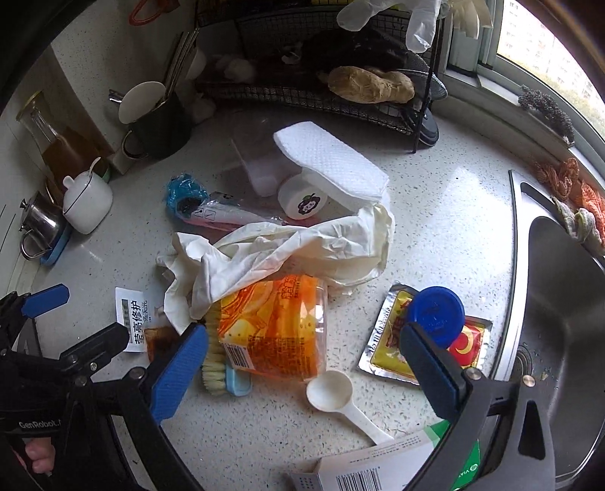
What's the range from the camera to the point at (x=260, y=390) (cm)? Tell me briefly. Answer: 14.8 cm from the camera.
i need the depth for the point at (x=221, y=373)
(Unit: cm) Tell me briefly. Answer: Roughly 12.5 cm from the viewpoint.
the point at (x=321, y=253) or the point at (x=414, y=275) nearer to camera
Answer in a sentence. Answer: The point at (x=321, y=253) is closest.
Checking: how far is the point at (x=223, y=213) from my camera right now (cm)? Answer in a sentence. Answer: The point at (x=223, y=213) sits about 18.4 cm away.
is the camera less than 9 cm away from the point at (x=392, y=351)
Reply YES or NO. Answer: NO
